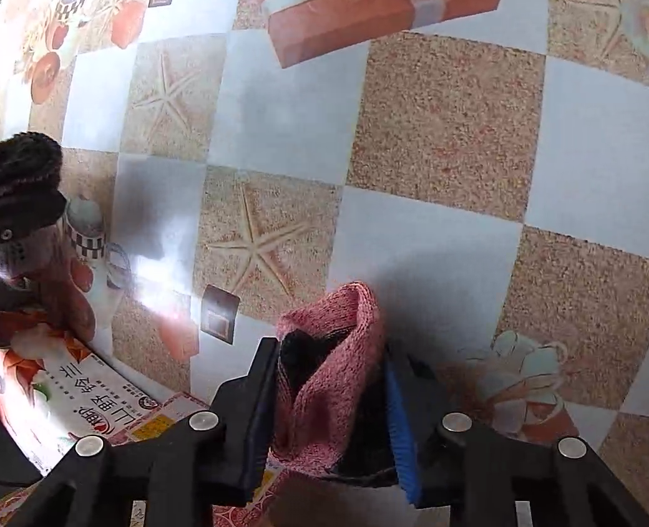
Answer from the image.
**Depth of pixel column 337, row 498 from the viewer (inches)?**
About 6.6 in.

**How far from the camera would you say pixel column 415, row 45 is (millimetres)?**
About 121 mm.

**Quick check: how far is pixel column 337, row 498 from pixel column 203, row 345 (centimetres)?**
About 10.3 cm.

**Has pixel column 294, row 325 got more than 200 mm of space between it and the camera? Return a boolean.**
False

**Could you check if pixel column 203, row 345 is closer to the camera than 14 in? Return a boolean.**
True

